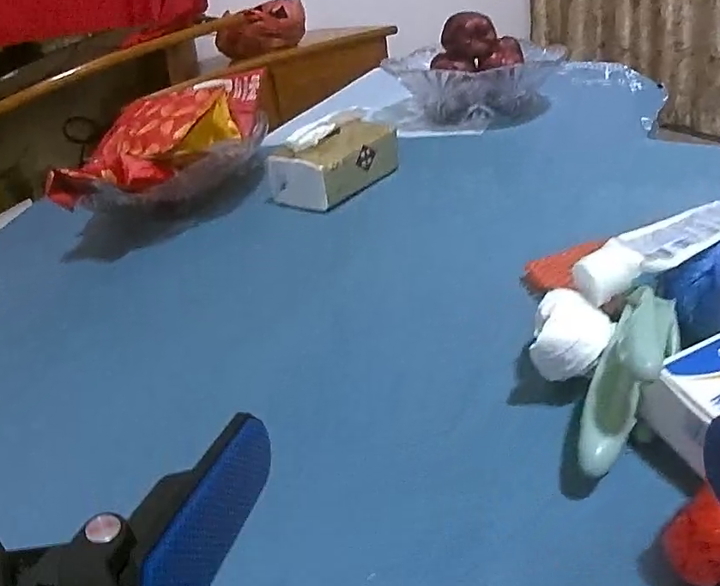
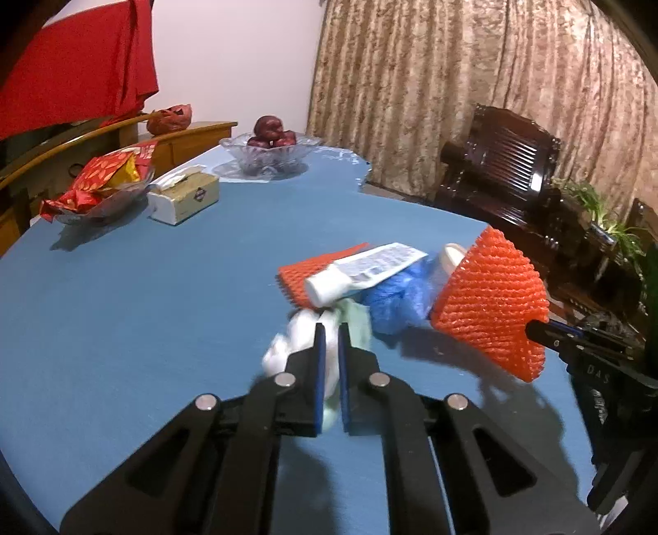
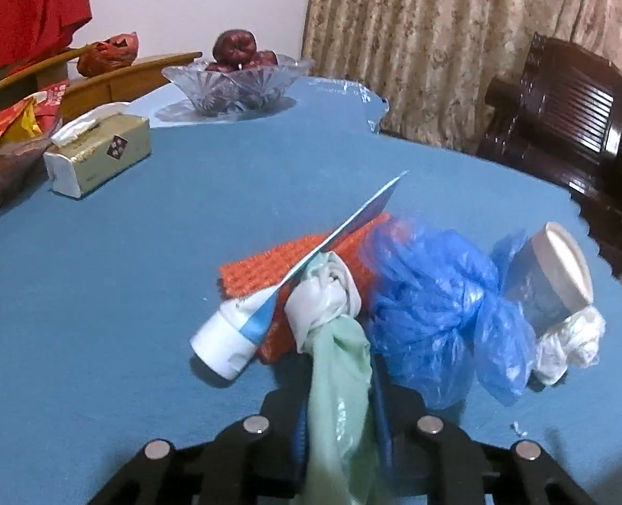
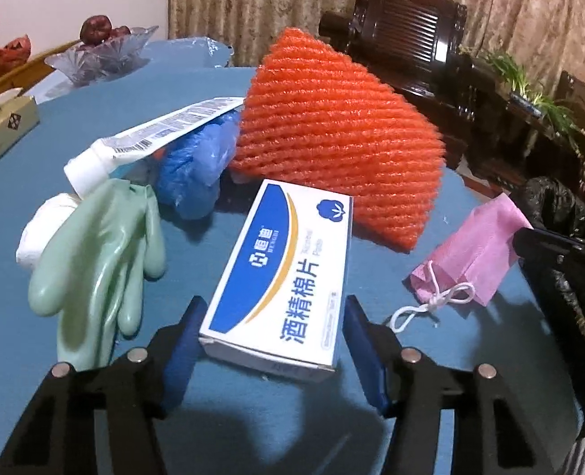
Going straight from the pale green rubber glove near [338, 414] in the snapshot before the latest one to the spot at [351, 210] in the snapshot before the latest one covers 211 mm.
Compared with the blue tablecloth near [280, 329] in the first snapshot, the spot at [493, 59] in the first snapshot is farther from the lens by 296 mm.
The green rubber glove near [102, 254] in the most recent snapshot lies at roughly 108 mm from the camera.
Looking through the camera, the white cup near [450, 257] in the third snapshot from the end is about 232 mm away.
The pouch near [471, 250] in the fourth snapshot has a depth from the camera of 140 mm.
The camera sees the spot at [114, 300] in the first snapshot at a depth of 464 mm.
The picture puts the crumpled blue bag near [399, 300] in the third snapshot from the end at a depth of 220 mm.
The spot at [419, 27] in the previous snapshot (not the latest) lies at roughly 1638 mm from the camera.
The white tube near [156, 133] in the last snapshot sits 151 mm from the camera.
